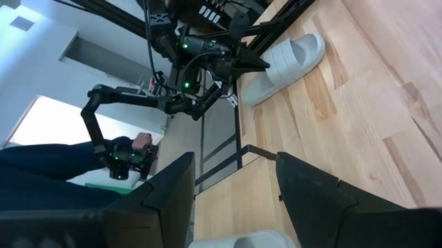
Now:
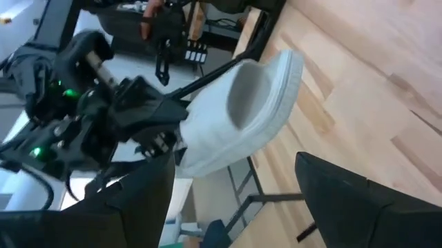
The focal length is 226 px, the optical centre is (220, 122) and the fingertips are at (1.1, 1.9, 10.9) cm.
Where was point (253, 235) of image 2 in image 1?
[234, 183]
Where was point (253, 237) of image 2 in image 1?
[234, 184]
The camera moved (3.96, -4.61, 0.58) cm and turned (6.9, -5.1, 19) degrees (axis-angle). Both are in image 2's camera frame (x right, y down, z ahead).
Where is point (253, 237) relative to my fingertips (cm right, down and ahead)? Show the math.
Same point in image 1: (234, 184)
Lens distortion: small
Without the rotation = (234, 184) rotated by (-6.9, 5.1, -19) degrees = (280, 203)
Disparity in y = 203 - 237 = -34 px
Pixels from centre = 203 - 122 = 81 px
Depth = (focal length * move down - pixels from centre * move ahead) / disparity = (226 * (-4.61) - 81 * 0.58) / (-34) = (-1041.86 - 46.98) / (-34) = -1088.84 / (-34) = 32.0 cm
Right of the camera: about 4.8 cm
Down from the camera: about 16.4 cm
Offset = (right, down, depth) - fingertips = (4.8, 16.4, 32.0) - (1.1, 1.9, 10.9) = (3.7, 14.5, 21.1) cm
Between the fingers? no
